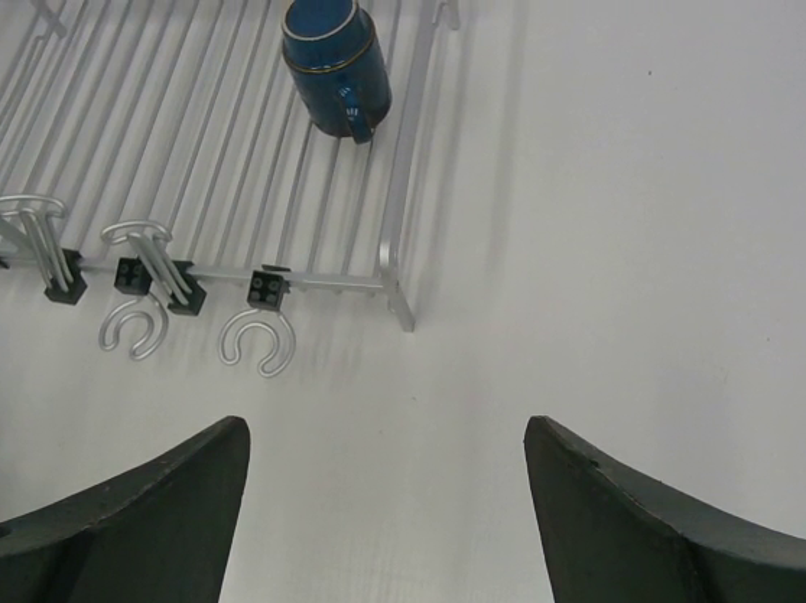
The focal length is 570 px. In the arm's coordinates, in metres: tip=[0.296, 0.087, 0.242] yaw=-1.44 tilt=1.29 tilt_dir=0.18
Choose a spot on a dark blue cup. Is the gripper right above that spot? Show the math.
Dark blue cup: pixel (337, 68)
Going straight down, the gripper lands at: (446, 527)
Error right in the image: about -0.054 m
Error up in the image: about 0.271 m
Image right, in the arm's axes = (cos(yaw), sin(yaw)) = (cos(-1.44), sin(-1.44)) = (0.130, -0.991)
Image up, in the arm's axes = (-sin(yaw), cos(yaw)) = (0.991, 0.130)
Move = error right * image right + error up * image up = -0.054 * (0.130, -0.991) + 0.271 * (0.991, 0.130) = (0.262, 0.089) m
New position = tip + move = (0.296, 0.087) + (0.262, 0.089) = (0.558, 0.176) m
Distance to move = sqrt(0.262^2 + 0.089^2) = 0.277 m
Lined up (within 0.02 m)? 0.277 >= 0.02, so no
